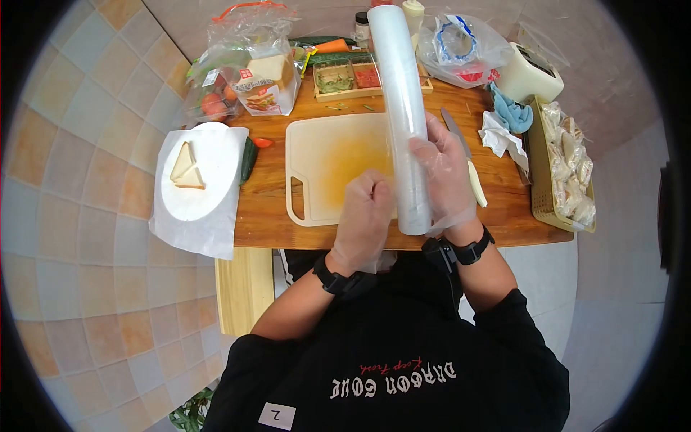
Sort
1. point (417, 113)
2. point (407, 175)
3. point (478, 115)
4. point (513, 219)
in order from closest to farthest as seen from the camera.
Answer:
point (417, 113) → point (407, 175) → point (513, 219) → point (478, 115)

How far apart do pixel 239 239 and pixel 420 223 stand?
35.8 cm

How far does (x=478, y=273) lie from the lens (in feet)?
0.963

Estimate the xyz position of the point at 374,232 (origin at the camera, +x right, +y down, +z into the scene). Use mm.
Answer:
(47, 19, 278)

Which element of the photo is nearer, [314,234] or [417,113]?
[417,113]

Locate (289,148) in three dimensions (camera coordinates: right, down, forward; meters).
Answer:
(-0.103, -0.150, 0.457)

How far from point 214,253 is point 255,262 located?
294mm

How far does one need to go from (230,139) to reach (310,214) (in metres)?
0.264

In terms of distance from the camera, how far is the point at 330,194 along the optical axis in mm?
432

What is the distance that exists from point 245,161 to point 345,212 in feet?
0.908

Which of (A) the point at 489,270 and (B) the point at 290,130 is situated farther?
(B) the point at 290,130

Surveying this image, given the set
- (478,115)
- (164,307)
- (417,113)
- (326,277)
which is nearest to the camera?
(417,113)

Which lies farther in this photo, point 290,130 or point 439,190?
point 290,130

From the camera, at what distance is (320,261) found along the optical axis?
1.093 ft

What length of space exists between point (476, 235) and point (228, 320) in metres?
0.814

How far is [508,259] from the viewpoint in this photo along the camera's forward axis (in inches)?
40.94

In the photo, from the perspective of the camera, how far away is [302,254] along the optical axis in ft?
1.894

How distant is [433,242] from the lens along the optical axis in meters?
0.307

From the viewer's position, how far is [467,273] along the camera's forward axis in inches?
12.10

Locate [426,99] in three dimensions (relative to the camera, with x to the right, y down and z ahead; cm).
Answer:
(22.6, -29.7, 47.0)

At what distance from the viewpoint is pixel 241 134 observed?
449mm

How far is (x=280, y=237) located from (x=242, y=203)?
0.115 meters

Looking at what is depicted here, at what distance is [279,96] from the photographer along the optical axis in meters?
0.417
